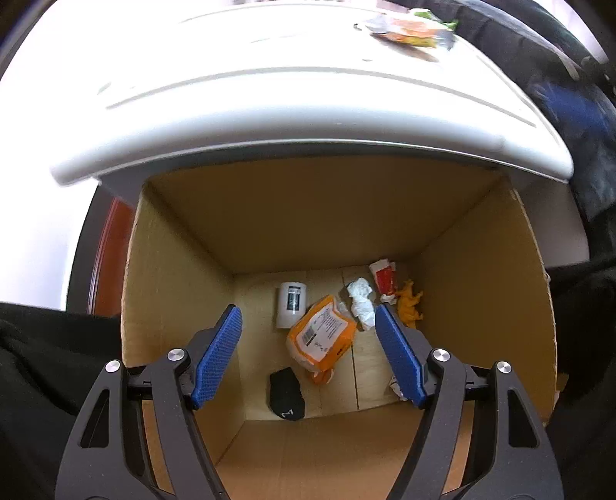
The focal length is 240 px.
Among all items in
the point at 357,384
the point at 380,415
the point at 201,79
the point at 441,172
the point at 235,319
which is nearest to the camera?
the point at 235,319

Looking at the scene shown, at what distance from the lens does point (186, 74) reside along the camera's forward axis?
0.445ft

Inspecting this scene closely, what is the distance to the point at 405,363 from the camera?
0.076 m

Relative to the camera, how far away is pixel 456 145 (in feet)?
0.431

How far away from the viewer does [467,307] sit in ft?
0.900

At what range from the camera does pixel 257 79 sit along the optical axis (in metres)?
0.130

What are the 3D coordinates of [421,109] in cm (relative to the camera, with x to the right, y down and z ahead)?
(7.2, -9.2, 12.1)

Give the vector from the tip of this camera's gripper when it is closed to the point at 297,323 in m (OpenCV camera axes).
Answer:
(-0.020, 0.081, 0.238)

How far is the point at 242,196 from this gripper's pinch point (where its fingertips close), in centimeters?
11.9

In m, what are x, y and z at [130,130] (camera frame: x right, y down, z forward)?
(-0.116, -0.078, 0.106)

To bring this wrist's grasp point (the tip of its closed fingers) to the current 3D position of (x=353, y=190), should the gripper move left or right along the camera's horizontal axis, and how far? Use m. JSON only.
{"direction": "right", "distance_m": 0.039}

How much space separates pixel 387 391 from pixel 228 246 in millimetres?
365

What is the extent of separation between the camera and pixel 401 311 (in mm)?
404

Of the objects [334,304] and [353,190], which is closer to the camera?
[353,190]

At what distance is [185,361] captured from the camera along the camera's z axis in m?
0.067

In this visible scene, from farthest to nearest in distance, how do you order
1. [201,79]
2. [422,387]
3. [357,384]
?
[357,384] → [201,79] → [422,387]

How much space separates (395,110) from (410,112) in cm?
1.1

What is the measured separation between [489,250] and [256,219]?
0.275m

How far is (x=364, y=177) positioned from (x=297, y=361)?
28.6cm

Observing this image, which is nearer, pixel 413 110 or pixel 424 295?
pixel 413 110

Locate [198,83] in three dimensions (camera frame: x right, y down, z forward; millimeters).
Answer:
(-83, -125, 129)

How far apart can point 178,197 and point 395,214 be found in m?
0.223

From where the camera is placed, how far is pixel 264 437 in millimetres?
271

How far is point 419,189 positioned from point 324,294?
0.262 metres

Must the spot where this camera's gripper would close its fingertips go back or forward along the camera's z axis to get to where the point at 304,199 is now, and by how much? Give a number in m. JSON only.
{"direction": "forward", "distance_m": 0.079}

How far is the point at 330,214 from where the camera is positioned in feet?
0.795
